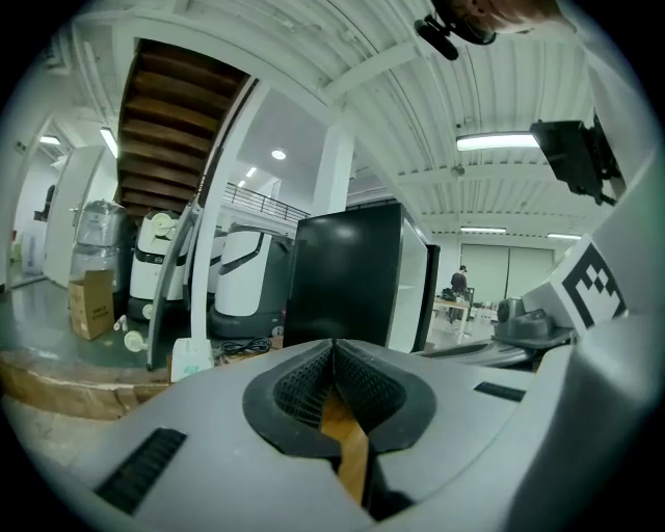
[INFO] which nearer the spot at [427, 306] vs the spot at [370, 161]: The spot at [427, 306].
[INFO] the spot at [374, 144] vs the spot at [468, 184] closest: The spot at [374, 144].
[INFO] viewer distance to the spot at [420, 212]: 4.66 meters.
